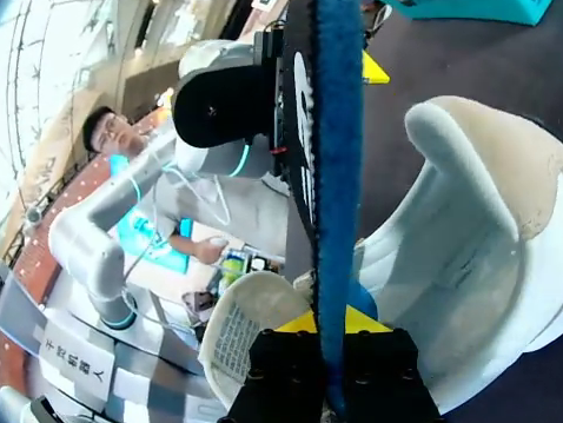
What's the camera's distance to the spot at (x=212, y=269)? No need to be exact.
Somewhere near 88 in.
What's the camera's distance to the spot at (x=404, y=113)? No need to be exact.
Somewhere near 11 in.
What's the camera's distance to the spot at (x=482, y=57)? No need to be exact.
Somewhere near 6 in.
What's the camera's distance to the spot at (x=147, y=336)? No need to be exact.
Somewhere near 21 in.
